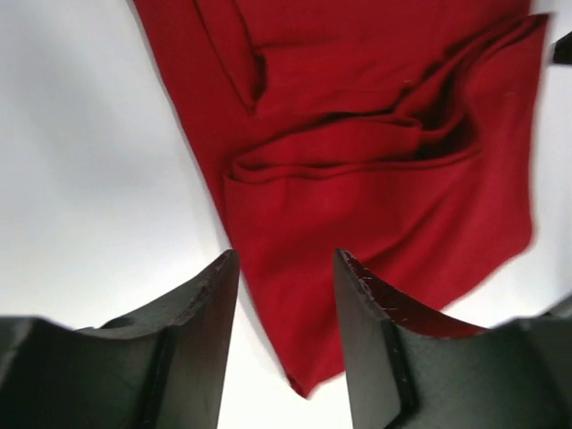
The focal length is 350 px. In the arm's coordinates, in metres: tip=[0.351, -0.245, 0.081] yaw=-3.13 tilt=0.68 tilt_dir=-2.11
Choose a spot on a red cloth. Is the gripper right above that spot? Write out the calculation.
Red cloth: at (362, 125)
Going straight down, the gripper lands at: (246, 216)
Gap right in the image ~ 0.070 m
Gap up in the image ~ 0.048 m
Image right, in the arm's axes = (cos(yaw), sin(yaw)) = (cos(-3.13), sin(-3.13)) = (-1.000, -0.012)
Image up, in the arm's axes = (-sin(yaw), cos(yaw)) = (0.012, -1.000)
Move = gap right * image right + gap up * image up = 0.070 * (-1.000, -0.012) + 0.048 * (0.012, -1.000) = (-0.069, -0.049) m
Goal = tip + move = (0.351, -0.245) + (-0.069, -0.049) = (0.282, -0.294) m
Distance to move = sqrt((-0.069)**2 + (-0.049)**2) = 0.085 m
Lined up (within 0.02 m)? 0.085 >= 0.02, so no
